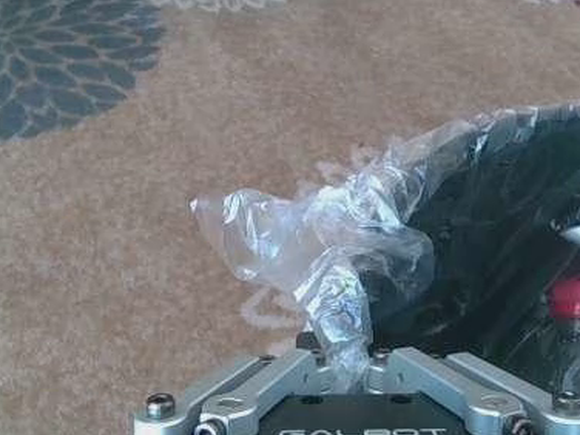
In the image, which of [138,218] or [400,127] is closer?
[138,218]

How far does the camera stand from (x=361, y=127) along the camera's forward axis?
2.270ft

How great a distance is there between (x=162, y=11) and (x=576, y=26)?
60.2cm

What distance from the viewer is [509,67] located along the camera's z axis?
2.626 feet

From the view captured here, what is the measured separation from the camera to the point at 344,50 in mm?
785

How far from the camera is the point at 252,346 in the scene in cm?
50.6

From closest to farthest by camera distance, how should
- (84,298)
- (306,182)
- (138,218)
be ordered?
1. (84,298)
2. (138,218)
3. (306,182)

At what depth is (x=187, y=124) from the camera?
66.7 centimetres

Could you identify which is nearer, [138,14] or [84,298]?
[84,298]

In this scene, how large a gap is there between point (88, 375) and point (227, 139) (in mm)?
287

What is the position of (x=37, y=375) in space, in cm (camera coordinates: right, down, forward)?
(-19.2, 12.0, 47.3)

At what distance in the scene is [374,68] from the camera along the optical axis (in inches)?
30.19

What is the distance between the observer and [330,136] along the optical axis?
67.7 centimetres

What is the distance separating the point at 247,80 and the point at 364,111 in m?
0.144

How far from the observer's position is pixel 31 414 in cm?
45.4

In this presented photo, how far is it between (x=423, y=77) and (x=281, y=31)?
196 millimetres

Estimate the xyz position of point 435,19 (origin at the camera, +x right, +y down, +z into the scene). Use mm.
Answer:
(210, -284, 858)
